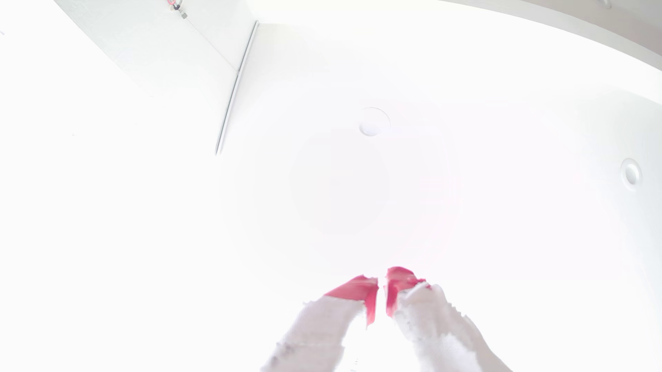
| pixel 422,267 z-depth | 22.4cm |
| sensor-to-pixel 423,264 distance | 22.5cm |
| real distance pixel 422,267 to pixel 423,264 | 0.2cm |
